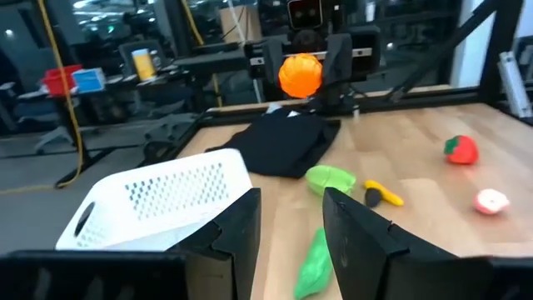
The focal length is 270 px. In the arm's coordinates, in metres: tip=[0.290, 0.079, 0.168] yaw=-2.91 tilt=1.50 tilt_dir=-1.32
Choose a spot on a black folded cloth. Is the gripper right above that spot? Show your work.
Black folded cloth: pixel (283, 146)
Going straight down, the gripper lands: below the image
Error right in the image ≈ -0.005 m
Error up in the image ≈ 0.396 m
Image right, in the arm's axes = (cos(yaw), sin(yaw)) = (cos(-2.91), sin(-2.91)) = (-0.973, -0.230)
Image up, in the arm's axes = (-sin(yaw), cos(yaw)) = (0.230, -0.973)
Move = error right · image right + error up · image up = -0.005 · (-0.973, -0.230) + 0.396 · (0.230, -0.973) = (0.096, -0.384) m
Target = tip + move = (0.290, 0.079) + (0.096, -0.384) = (0.386, -0.305) m
Length of the move = √(0.096² + (-0.384)²) = 0.396 m
Lined up (within 0.02 m)? 0.396 ≥ 0.02, so no
